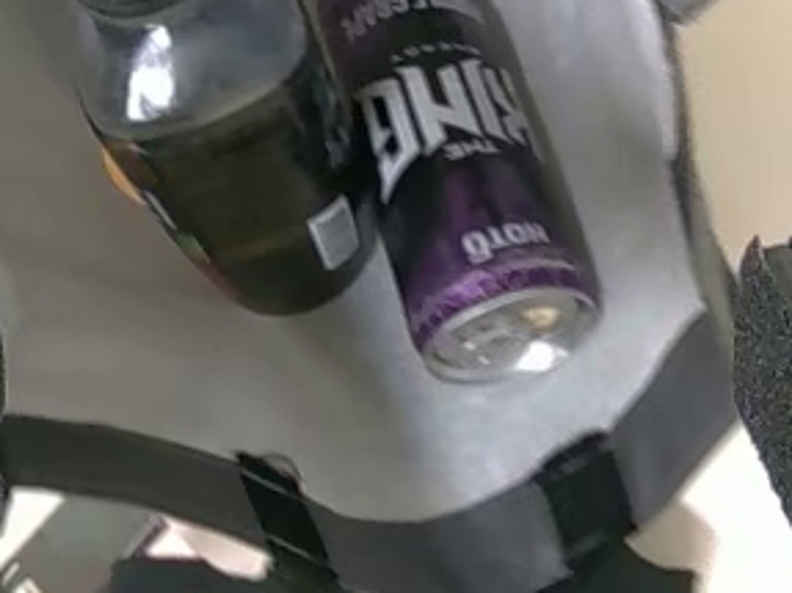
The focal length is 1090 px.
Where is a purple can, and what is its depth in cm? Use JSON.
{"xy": [487, 252], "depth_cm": 31.6}
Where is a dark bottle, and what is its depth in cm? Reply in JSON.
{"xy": [211, 95], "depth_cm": 28.7}
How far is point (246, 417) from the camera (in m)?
0.36
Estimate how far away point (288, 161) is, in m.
0.31
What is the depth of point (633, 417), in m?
0.34
